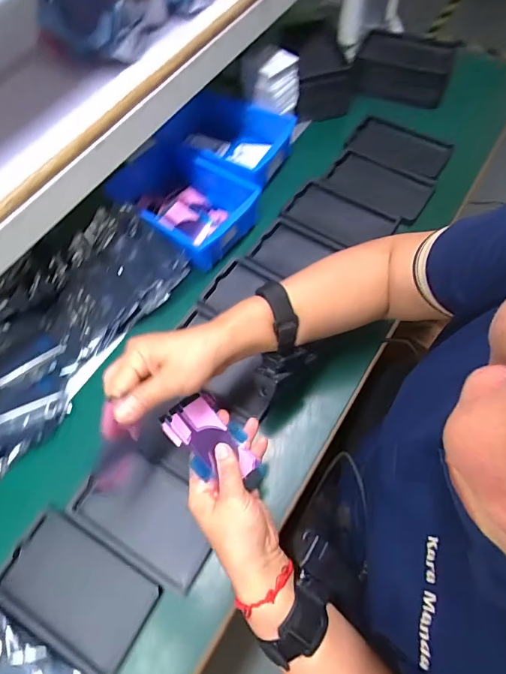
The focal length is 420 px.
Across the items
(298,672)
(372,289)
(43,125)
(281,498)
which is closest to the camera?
(298,672)

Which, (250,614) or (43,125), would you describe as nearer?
(250,614)

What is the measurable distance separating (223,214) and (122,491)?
409 mm

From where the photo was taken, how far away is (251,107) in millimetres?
675

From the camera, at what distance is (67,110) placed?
1.720ft

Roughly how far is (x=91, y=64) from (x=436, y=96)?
1.883 ft

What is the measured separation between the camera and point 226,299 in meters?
0.612

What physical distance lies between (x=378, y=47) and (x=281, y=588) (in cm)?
81.5

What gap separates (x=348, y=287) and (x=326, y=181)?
307 mm

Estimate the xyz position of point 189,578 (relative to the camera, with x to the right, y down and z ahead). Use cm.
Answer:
(-6.5, 24.8, 43.1)

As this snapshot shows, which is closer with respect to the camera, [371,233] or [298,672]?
[298,672]

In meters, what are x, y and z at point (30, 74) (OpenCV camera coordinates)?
(-0.255, -0.301, 0.479)

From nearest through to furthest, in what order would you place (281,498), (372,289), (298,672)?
(298,672), (372,289), (281,498)

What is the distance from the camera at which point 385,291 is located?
16.98 inches

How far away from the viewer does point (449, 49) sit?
2.305 feet

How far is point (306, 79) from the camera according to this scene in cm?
66.8

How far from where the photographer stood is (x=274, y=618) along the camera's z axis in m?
0.339

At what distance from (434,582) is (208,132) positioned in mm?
694

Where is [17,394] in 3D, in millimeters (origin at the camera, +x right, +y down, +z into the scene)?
(-281, 68, 499)

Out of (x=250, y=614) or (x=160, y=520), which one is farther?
(x=160, y=520)

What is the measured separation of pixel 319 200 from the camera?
0.638 meters

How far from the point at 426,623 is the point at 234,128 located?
707 mm

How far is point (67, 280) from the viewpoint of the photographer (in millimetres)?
568
